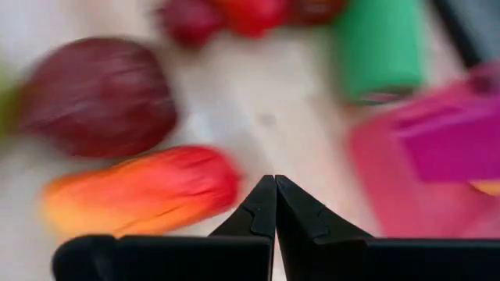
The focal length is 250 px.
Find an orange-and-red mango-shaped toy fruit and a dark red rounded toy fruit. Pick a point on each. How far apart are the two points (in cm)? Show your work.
Orange-and-red mango-shaped toy fruit: pixel (141, 191), depth ≈ 14.4 cm
Dark red rounded toy fruit: pixel (98, 97), depth ≈ 12.7 cm
Difference in the image plane ≈ 5.3 cm
Depth difference = 14.4 - 12.7 = 1.7 cm
Straight-line distance = √(difference in the image plane² + depth difference²) = √(5.3² + 1.7²) = 5.6 cm
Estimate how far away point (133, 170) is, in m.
0.15
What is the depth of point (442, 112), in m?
0.20
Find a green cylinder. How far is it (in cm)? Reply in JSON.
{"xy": [382, 48], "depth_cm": 21.7}
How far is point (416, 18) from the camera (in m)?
0.23
